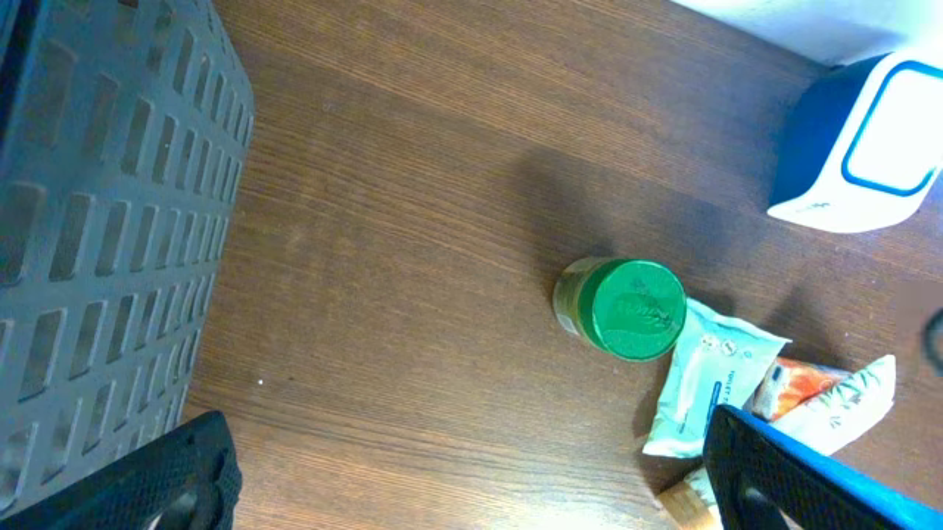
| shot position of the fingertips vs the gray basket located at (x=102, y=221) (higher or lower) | lower |
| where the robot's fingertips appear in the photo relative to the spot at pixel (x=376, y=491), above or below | above |
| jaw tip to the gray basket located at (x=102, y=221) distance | 150 mm |
